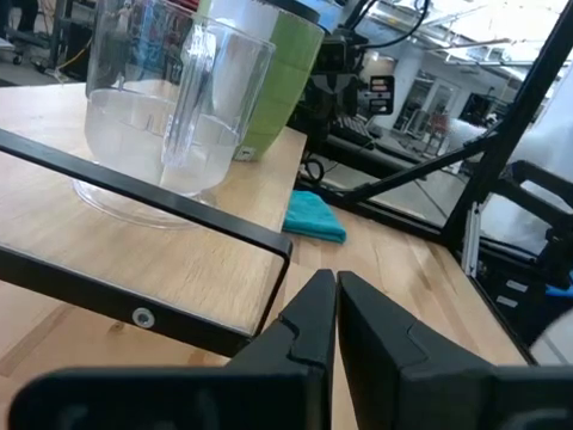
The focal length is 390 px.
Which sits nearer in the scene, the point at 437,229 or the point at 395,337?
the point at 395,337

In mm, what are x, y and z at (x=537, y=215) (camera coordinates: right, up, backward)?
(586, -1, -874)

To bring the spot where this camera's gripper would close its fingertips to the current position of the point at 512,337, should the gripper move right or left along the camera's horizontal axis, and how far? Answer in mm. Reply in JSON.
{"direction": "right", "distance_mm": 330}

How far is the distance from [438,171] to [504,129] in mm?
163

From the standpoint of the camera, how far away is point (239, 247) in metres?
0.191

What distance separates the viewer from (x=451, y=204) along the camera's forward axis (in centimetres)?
88.7

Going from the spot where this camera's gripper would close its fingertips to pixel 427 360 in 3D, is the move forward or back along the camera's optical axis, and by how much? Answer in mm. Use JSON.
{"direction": "back", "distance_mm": 51}

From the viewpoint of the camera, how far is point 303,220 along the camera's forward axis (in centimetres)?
64.0

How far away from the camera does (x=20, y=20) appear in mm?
4275

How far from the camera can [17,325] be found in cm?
28.9

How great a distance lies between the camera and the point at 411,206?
90.8cm

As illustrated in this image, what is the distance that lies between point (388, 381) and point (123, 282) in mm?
111

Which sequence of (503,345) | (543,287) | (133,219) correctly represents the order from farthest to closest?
(543,287) > (503,345) > (133,219)

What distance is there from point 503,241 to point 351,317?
3.252ft

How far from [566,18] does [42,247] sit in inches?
31.94

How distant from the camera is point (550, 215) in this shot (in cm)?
85.8

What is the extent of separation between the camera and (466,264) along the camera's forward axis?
2.514ft

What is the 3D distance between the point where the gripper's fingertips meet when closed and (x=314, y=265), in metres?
0.444

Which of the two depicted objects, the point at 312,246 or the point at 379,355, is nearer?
the point at 379,355

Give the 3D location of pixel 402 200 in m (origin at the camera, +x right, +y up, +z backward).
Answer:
(0.275, 0.035, -0.905)

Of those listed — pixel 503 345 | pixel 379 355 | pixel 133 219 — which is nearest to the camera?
pixel 379 355

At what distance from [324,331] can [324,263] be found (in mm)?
503

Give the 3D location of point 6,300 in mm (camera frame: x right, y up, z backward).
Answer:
(-218, -67, -306)

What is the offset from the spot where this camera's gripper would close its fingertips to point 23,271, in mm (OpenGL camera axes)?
(-105, 1, -27)

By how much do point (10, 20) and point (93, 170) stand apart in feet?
17.704

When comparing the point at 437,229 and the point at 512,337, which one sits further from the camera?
the point at 437,229

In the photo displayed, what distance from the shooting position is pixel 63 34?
4085 millimetres
